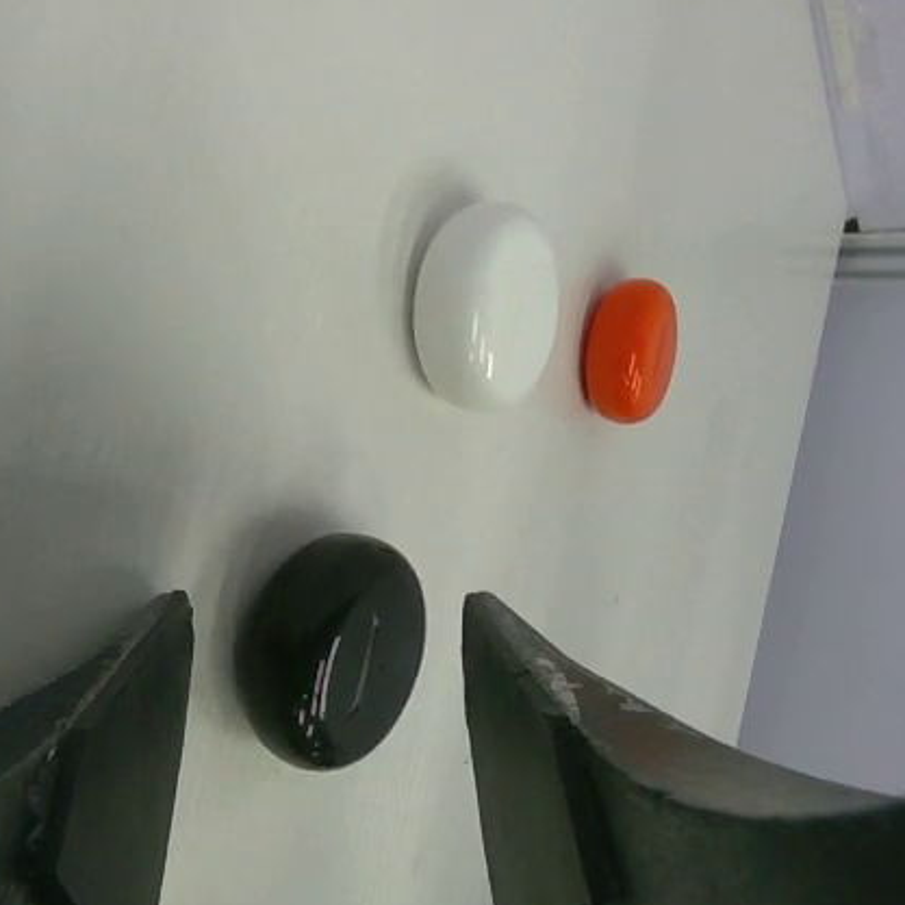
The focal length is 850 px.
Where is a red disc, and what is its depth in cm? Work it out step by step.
Location: (630, 350)
Endpoints: (629, 278), (629, 424)
Apparent size = 424 - 278 = 146 px
Actual size ≈ 4.8 cm
Depth = focal length × actual size / apparent size = 850 × 4.8 / 146 = 27.9 cm
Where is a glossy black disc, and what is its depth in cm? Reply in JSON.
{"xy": [330, 660], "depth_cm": 16.0}
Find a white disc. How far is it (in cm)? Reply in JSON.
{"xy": [485, 304], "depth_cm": 18.8}
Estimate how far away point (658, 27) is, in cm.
28.8
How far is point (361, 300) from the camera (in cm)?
17.9
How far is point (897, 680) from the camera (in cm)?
67.0
